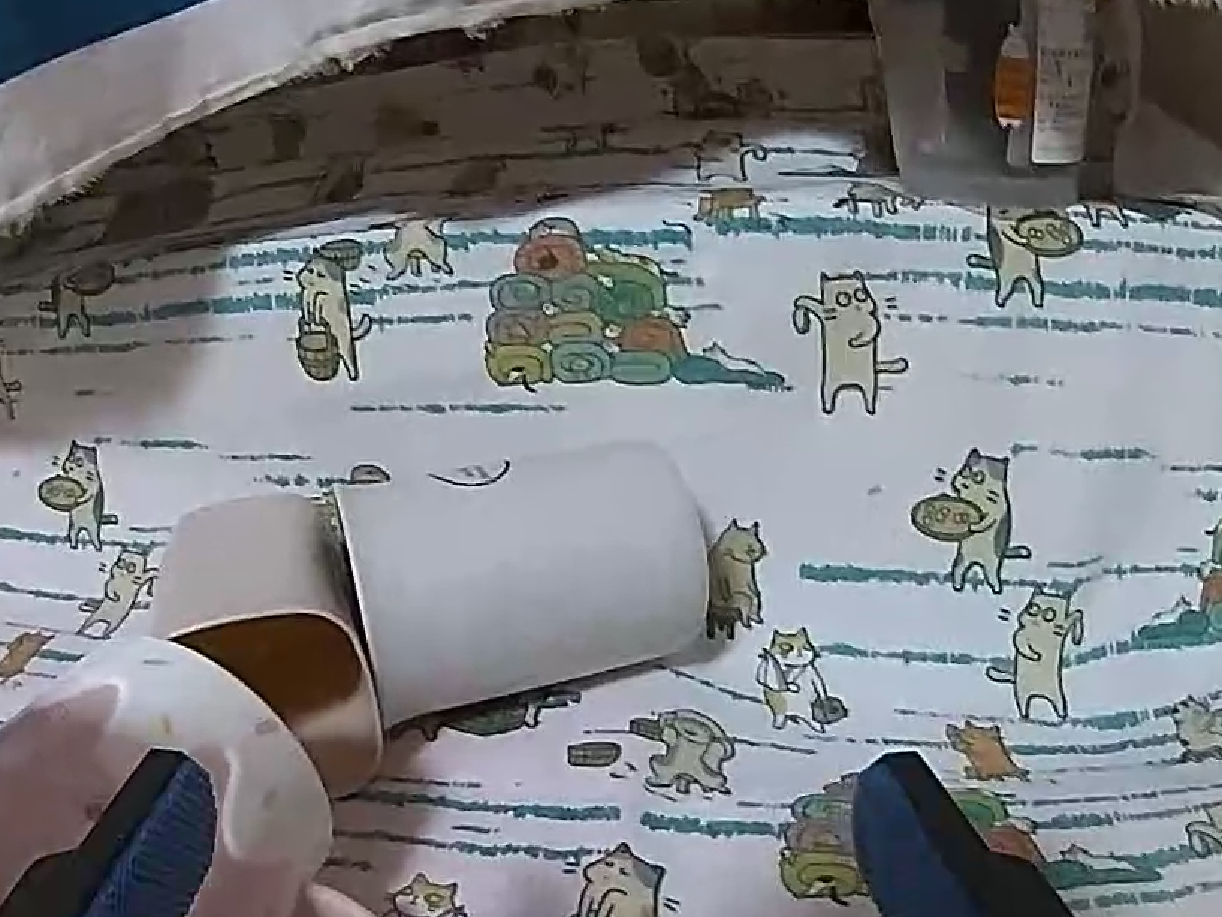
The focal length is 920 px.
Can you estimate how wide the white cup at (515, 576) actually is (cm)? It's about 7.2 cm across.
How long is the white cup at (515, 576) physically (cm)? My estimate is 11.1 cm.
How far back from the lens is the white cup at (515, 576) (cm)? It's roughly 27.5 cm from the lens.
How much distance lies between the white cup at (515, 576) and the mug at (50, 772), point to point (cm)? Straight line: 14.6 cm.
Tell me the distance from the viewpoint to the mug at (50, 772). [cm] 17.8 cm or so.
